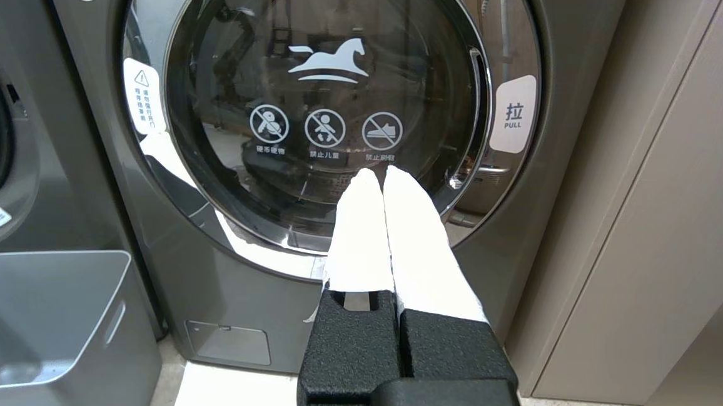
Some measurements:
Which is closer to the camera if you compare the spot at pixel [416, 136] and the spot at pixel [674, 334]? the spot at pixel [416, 136]
